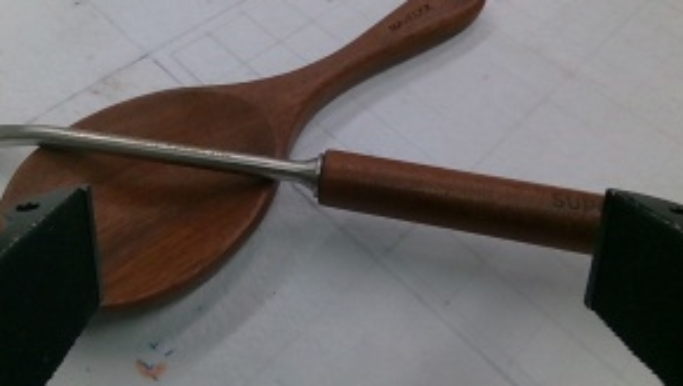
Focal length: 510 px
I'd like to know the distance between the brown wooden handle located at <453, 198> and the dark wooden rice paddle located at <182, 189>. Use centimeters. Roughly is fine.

8

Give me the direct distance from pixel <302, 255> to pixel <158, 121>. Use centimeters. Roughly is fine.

7

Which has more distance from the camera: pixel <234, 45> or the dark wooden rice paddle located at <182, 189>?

pixel <234, 45>

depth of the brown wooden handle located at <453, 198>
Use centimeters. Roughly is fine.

15

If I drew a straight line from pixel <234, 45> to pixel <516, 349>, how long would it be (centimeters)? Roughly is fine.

16

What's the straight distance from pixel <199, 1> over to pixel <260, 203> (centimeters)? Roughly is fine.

12

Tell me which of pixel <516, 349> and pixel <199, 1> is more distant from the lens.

pixel <199, 1>

